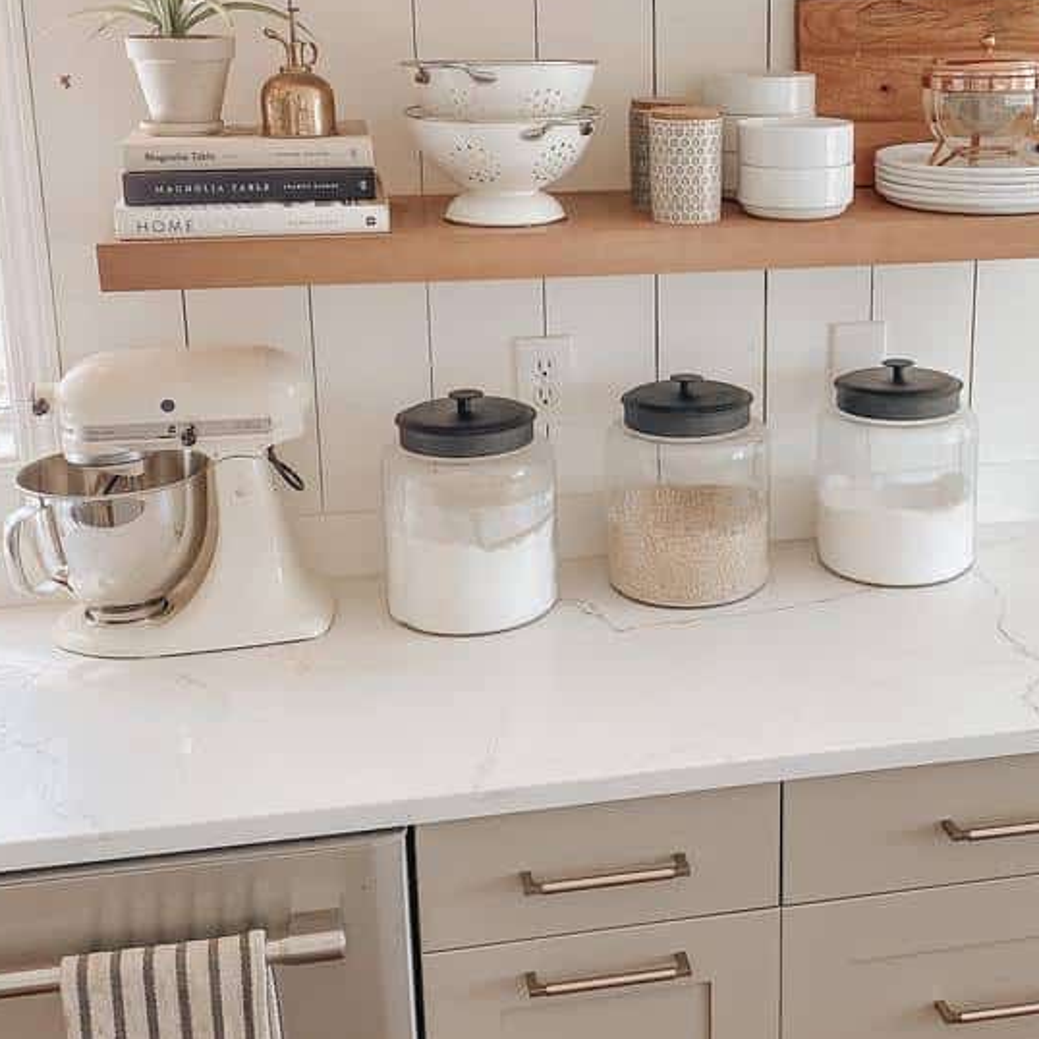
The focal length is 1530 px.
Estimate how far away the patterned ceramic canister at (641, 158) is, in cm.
182.2
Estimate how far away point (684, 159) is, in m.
1.746
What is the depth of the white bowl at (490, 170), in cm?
170.3
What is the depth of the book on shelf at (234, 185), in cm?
162.4
